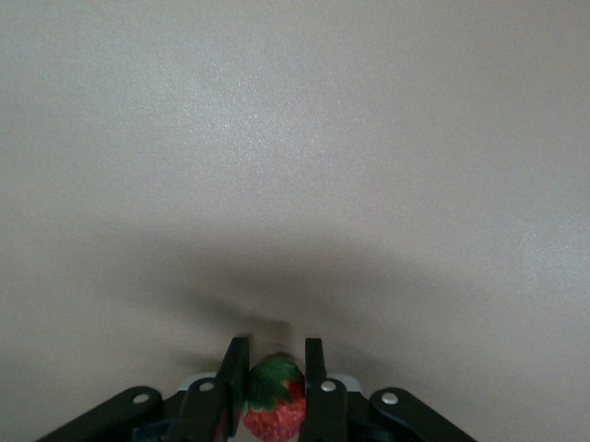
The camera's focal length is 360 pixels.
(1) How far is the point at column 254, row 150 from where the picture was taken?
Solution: The distance from the camera to the point at column 254, row 150 is 15.9 cm.
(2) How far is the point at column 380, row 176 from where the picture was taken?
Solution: The distance from the camera to the point at column 380, row 176 is 16.5 cm.
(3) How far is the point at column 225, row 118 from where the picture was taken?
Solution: The distance from the camera to the point at column 225, row 118 is 15.7 cm.
